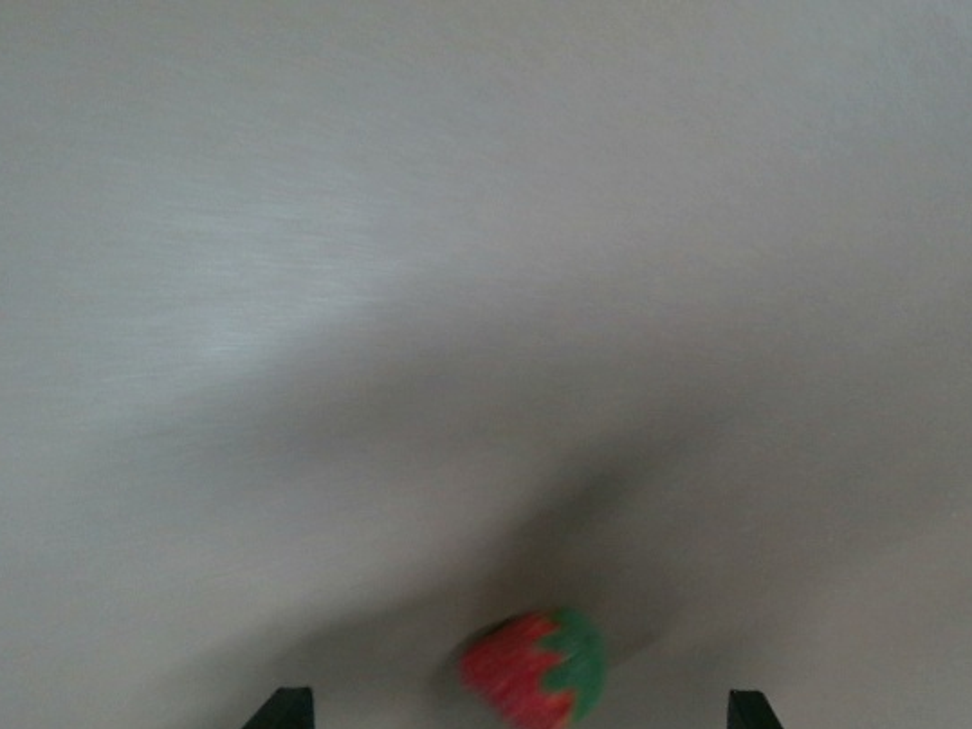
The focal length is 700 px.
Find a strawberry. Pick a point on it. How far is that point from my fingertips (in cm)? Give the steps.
Where the fingertips would meet: pixel (522, 705), depth ≈ 16.4 cm
Strawberry: pixel (534, 673), depth ≈ 17.1 cm
Ahead = object depth − fingertip depth = 17.1 − 16.4 = 0.7 cm
Right of the fingertips ≈ 0.3 cm
Down from the fingertips ≈ -0.5 cm
Distance = √(ahead² + right² + down²) = √(0.7² + 0.3² + (-0.5)²) = 0.9 cm
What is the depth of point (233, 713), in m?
0.178
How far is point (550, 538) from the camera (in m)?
0.192
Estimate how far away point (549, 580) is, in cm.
19.3
